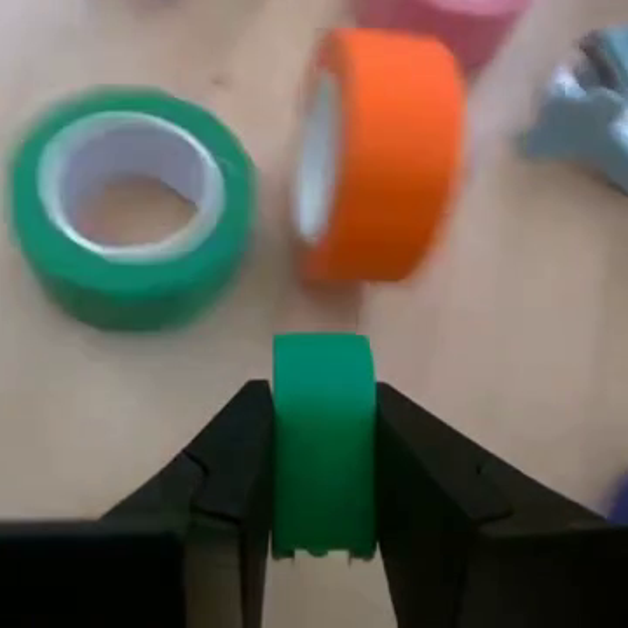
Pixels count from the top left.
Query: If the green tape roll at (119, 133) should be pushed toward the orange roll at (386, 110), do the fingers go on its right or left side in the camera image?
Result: left
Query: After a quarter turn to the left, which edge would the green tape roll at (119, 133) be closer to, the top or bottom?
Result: bottom
